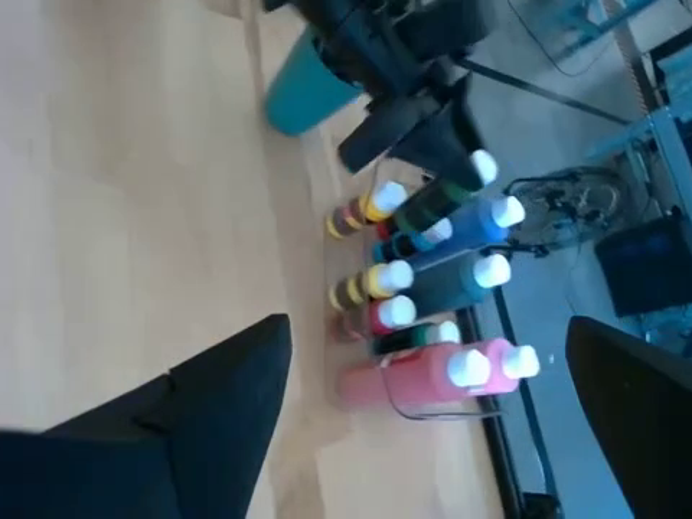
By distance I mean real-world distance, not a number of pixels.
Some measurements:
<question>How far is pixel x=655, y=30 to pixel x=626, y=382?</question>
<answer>234.8 in</answer>
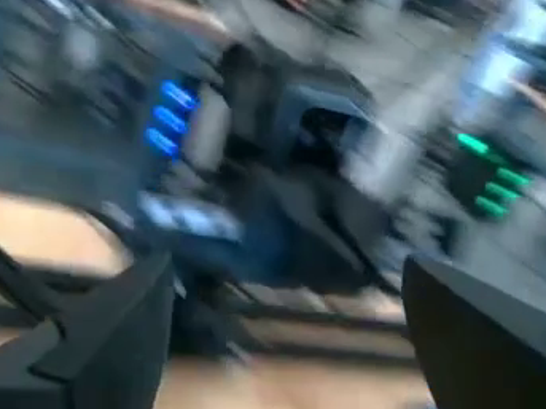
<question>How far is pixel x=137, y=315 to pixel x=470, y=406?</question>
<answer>2.1 in</answer>
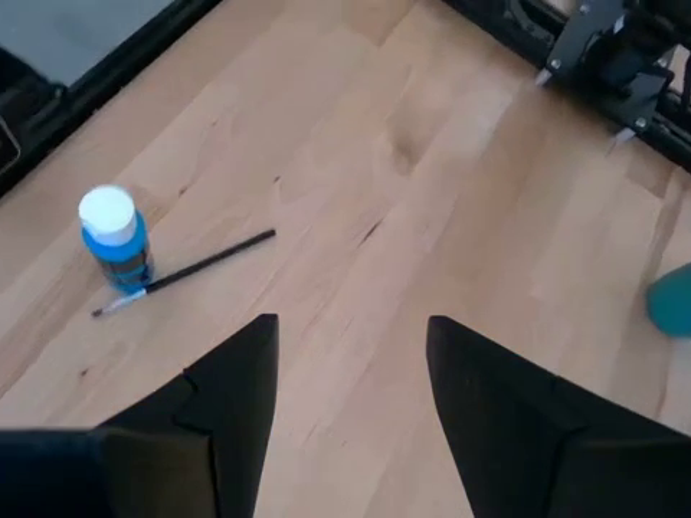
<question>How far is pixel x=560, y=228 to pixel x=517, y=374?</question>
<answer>16.2 in</answer>
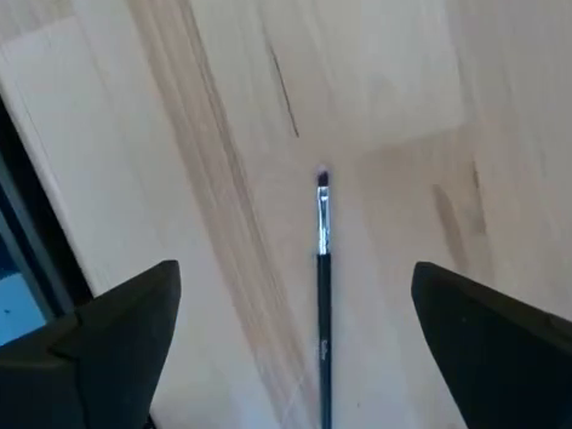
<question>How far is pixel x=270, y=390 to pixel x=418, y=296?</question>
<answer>5.3 in</answer>
